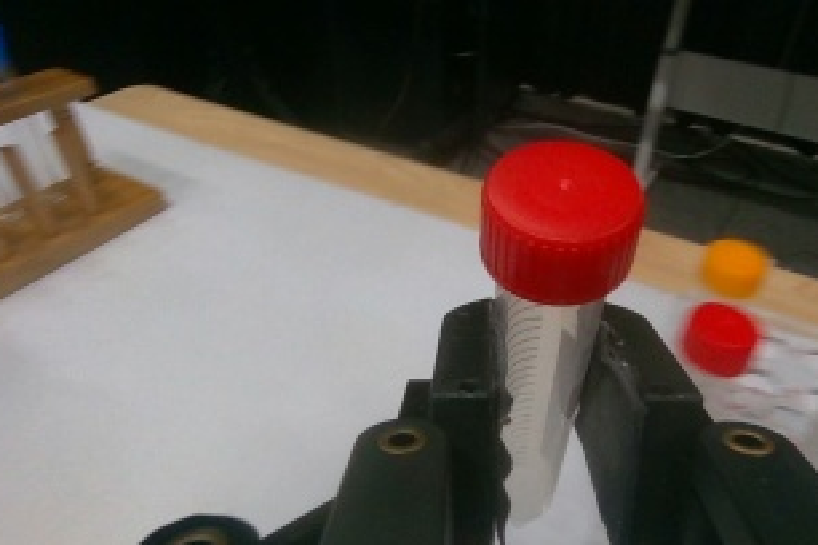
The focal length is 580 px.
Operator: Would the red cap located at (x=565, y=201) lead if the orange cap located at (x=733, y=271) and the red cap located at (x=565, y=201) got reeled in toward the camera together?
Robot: yes
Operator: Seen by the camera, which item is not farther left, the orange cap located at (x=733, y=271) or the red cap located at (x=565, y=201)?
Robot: the orange cap
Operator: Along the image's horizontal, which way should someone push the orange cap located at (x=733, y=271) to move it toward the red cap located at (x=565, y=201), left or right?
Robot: left
